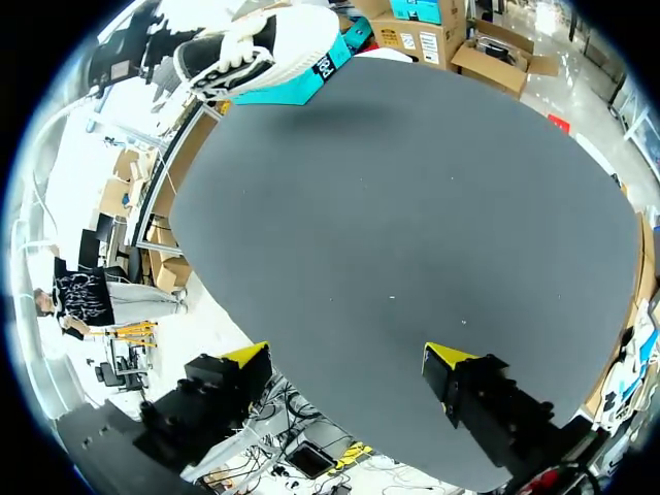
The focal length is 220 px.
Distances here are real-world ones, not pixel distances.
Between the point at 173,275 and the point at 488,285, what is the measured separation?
2.021 m

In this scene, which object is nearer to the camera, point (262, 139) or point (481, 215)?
point (481, 215)

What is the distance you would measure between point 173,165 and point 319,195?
50.96 inches

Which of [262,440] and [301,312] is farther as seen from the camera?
[262,440]

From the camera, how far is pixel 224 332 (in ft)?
4.660

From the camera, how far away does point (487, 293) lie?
0.243m

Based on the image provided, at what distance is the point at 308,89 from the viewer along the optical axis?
0.372 m

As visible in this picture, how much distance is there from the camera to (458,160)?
0.901 ft

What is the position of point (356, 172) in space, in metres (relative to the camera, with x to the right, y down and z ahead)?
(0.020, -0.146, 0.330)

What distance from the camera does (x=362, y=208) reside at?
0.319 metres

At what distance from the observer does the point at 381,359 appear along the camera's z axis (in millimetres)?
282

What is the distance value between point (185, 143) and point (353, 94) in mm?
1238

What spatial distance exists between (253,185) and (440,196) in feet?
1.193

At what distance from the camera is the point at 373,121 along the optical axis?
0.333 meters

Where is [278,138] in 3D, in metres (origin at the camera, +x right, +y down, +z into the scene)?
(-0.143, -0.274, 0.407)

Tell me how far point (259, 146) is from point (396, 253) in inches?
15.54

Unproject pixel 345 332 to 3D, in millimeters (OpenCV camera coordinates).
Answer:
(3, 101, 304)

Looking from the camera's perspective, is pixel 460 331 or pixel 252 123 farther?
pixel 252 123

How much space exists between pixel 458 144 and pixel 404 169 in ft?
0.346

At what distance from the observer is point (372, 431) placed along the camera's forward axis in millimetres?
267

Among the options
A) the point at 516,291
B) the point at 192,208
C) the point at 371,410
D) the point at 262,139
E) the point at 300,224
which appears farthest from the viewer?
the point at 192,208

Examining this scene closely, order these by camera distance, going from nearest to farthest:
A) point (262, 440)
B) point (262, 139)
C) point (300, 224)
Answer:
point (300, 224) < point (262, 139) < point (262, 440)

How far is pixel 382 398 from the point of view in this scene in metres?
0.272
